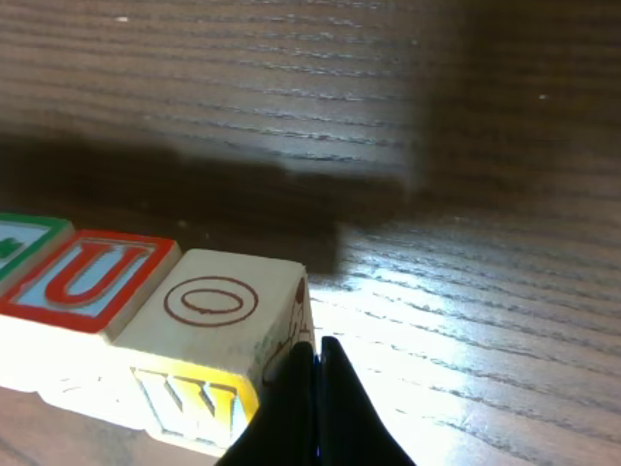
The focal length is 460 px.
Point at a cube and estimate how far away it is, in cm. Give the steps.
Location: (205, 341)
Edge pixels: (155, 414), (279, 260)
Apparent size = √((279 − 155)² + (414 − 260)²) = 198 px
Real size ≈ 4.0 cm
Depth = focal length × real size ÷ apparent size = 460 × 4.0 ÷ 198 = 9.3 cm
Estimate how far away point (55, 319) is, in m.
0.091
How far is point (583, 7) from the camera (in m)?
0.091
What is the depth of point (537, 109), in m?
0.099
